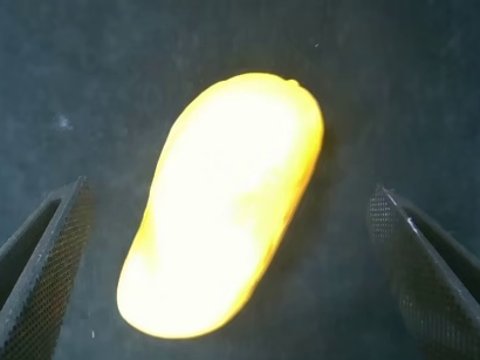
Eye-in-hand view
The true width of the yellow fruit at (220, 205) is 5.4 cm.
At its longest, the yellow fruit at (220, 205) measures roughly 11.0 cm.
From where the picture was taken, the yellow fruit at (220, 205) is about 13.4 cm away.
